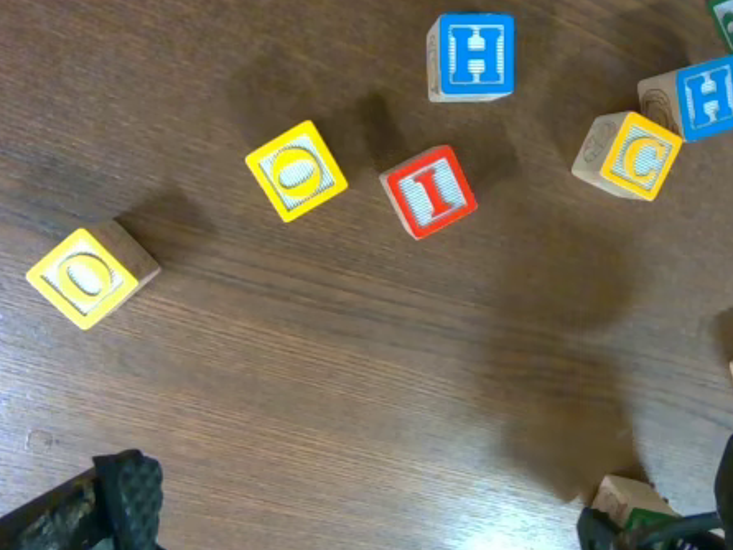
To line the gripper up with the adjacent red-lettered cube near (427,186), it should move 0.3 centimetres to the right and 1.3 centimetres up.
To line the gripper up with the blue-lettered cube near (471,41), it should move 2.0 centimetres to the right and 6.7 centimetres up.
The distance separating the wooden cube near (98,265) from the fingertips is 17.5 centimetres.
For the fingertips to be even with the blue-lettered cube near (471,41), the arm must advance 16.0 centimetres.
Measured along the approach axis, the fingertips are short of the adjacent red-lettered cube near (427,186) by 14.5 centimetres.
